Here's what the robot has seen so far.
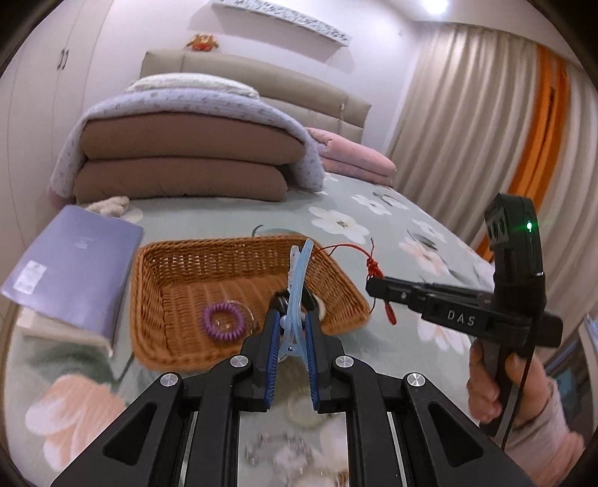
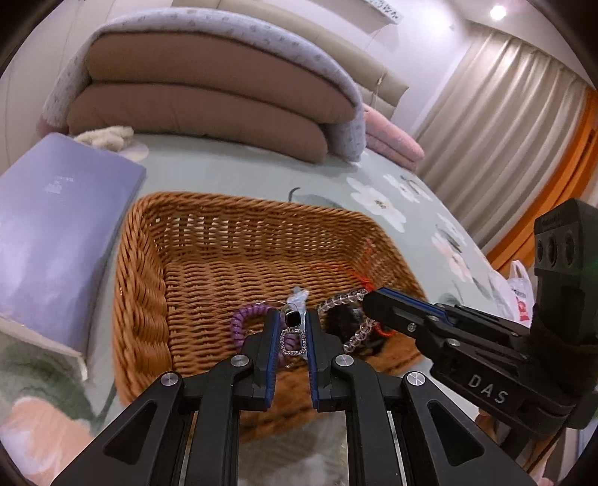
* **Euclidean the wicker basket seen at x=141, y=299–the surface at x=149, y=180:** 21.8 centimeters
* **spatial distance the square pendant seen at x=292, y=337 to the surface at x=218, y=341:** 5.8 centimeters
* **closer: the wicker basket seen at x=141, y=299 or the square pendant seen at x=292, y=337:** The wicker basket
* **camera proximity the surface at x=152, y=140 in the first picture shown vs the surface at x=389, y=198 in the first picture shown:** The surface at x=152, y=140 in the first picture shown
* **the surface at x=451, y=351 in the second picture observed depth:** 7.6 centimeters
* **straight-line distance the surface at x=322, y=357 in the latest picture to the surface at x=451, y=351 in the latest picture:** 5.7 centimeters
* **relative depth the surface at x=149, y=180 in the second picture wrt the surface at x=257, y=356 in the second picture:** 18.0 centimeters
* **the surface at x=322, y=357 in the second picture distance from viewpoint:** 8.0 centimeters
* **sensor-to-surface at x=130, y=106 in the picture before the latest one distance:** 33.9 centimeters
